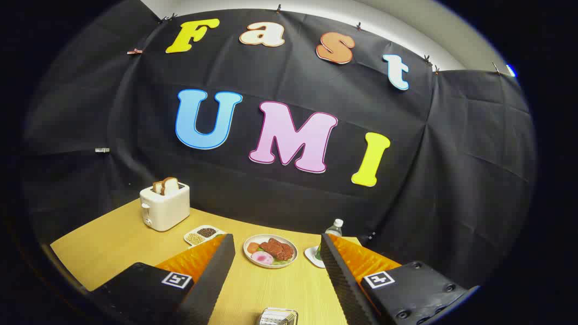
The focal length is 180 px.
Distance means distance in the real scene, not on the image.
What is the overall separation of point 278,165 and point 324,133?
27.5 centimetres

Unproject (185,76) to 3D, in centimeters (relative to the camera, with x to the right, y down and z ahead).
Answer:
(-53.1, -52.3, 71.2)

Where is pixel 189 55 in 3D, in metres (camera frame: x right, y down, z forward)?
(-0.534, -0.680, 0.690)

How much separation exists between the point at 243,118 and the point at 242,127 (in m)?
0.049

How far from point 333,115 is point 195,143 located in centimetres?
67.7

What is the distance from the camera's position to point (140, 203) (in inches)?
25.78

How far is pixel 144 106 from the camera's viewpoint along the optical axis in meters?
0.721

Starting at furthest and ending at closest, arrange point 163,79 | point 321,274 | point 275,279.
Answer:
point 163,79 → point 321,274 → point 275,279

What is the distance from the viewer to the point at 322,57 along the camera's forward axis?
2.429 feet

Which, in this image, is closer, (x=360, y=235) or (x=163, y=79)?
(x=163, y=79)

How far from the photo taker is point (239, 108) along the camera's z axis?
30.04 inches

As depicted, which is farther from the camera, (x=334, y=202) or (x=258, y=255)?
(x=334, y=202)

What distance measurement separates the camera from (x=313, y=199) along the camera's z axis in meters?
0.867

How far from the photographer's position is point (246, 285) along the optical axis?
384mm

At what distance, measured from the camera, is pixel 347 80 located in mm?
775

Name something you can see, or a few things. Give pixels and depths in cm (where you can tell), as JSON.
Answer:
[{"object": "plate", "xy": [270, 250], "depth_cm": 55.3}, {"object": "small dish", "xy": [203, 234], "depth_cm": 58.1}, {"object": "shiny metal tray", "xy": [275, 324]}, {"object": "bottle", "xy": [332, 231]}, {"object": "toaster", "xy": [164, 207], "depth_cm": 52.1}]

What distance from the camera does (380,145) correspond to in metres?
0.846

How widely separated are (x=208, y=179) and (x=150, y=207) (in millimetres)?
358
